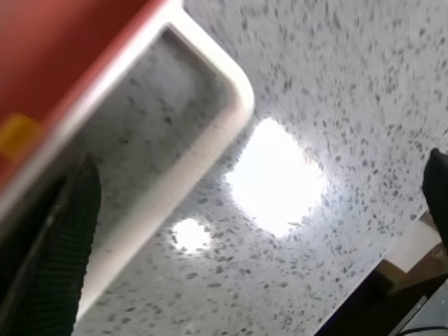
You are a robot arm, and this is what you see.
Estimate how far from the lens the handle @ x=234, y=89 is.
About 17.2cm
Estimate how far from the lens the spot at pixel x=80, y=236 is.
About 11.1cm
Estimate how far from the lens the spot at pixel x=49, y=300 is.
About 9.2cm
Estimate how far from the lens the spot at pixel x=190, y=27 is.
About 16.2cm
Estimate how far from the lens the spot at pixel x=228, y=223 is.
About 21.6cm
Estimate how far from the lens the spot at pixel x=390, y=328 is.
About 30.8cm
